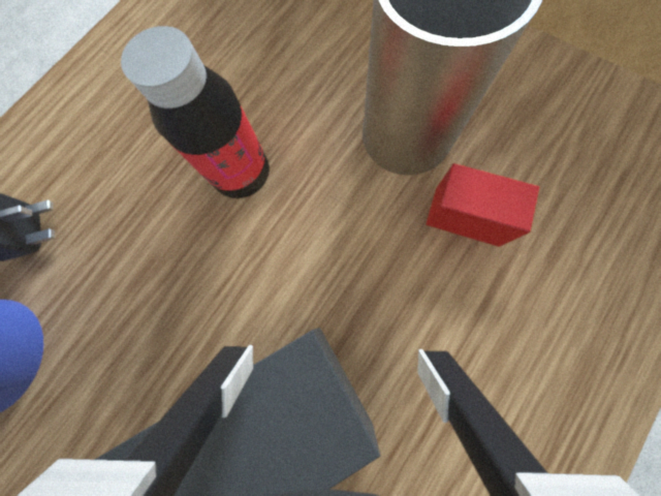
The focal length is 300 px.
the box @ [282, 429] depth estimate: 5.4 inches
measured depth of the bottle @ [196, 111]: 5.4 inches
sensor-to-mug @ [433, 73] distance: 4.9 inches
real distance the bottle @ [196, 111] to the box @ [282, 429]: 6.0 inches
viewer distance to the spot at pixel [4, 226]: 7.5 inches
